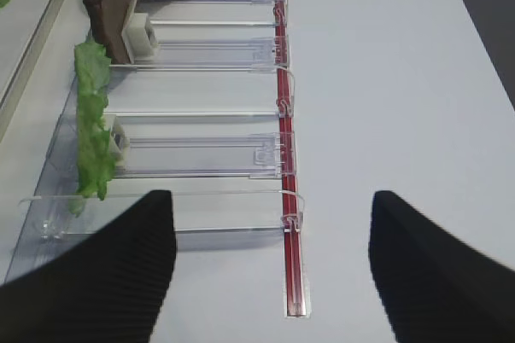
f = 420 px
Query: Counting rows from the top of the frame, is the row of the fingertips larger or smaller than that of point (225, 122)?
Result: The row number is larger for the fingertips.
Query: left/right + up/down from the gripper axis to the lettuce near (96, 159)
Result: Go 10.6 centimeters to the left and 4.3 centimeters down.
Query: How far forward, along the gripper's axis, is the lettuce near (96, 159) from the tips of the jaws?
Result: About 12.0 centimeters along the axis.
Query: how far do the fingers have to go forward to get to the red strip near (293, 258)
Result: About 12.8 centimeters.
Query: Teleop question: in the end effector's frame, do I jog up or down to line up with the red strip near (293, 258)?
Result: You'd move down.
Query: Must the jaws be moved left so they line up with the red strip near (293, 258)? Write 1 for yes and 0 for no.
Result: 0
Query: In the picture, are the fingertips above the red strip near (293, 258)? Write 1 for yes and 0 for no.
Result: 1.
